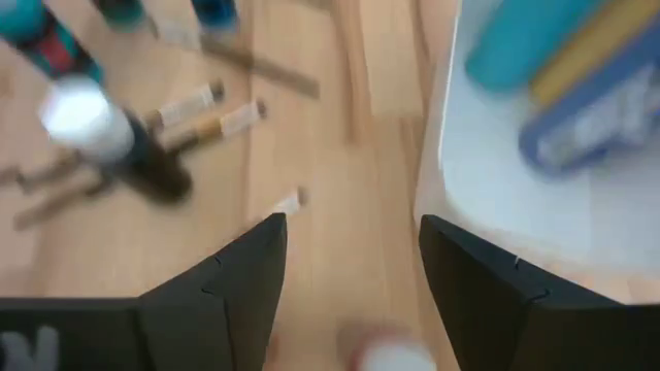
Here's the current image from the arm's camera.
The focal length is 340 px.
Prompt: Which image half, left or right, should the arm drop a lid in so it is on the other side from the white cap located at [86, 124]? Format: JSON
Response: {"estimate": "right"}

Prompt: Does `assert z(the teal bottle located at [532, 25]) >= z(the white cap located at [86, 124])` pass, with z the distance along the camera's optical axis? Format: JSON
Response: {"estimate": "yes"}

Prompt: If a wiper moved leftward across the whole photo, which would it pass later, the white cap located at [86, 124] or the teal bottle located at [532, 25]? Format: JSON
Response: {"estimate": "the white cap"}

